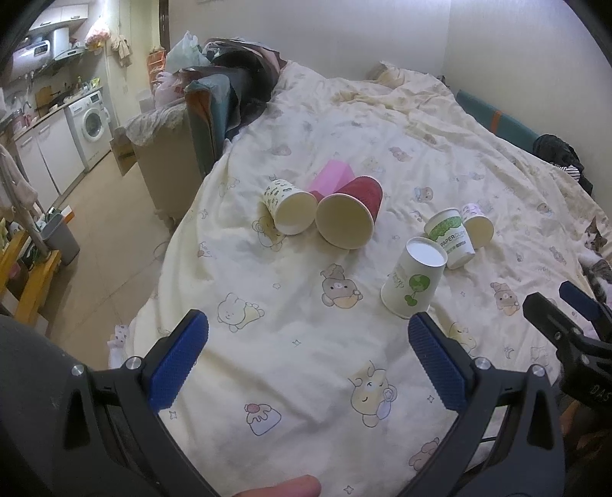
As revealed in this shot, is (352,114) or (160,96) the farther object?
(352,114)

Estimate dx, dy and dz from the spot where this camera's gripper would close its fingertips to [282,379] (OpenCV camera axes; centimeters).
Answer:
(-2.1, 8.0, 4.9)

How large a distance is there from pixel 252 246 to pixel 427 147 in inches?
25.56

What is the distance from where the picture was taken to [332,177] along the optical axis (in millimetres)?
386

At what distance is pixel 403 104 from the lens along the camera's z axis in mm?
1016

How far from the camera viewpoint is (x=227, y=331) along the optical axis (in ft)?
0.720

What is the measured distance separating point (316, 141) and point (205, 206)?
36.9 cm

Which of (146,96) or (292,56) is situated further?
(292,56)

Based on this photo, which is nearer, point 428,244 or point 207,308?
point 207,308

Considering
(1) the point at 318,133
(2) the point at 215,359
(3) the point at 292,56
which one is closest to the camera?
(2) the point at 215,359

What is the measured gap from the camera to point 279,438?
14.3cm

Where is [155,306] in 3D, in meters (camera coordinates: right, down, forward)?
(-0.191, 0.077, 0.244)

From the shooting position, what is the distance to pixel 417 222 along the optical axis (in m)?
0.400

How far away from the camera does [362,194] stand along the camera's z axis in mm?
319

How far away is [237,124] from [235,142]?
5.92 inches

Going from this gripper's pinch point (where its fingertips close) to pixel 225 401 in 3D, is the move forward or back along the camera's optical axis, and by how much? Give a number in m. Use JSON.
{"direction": "forward", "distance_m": 0.025}

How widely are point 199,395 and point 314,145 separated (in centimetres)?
56.2

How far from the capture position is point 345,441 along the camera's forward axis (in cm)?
15.3

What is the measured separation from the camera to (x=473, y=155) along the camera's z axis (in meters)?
0.641

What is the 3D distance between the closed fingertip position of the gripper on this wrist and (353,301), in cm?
16.5

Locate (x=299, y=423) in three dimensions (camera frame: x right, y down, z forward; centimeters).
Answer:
(-0.7, 14.8, 15.6)

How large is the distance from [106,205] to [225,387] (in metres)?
1.699

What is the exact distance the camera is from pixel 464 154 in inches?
24.93

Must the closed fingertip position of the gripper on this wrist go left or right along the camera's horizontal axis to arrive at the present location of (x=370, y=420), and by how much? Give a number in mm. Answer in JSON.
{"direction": "right", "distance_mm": 59}

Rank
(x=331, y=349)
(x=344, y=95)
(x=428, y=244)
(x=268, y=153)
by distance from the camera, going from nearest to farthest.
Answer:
(x=331, y=349) < (x=428, y=244) < (x=268, y=153) < (x=344, y=95)

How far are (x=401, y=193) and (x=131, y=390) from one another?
0.501 metres

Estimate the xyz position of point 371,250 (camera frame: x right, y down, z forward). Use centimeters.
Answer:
(9.8, 0.7, 35.0)
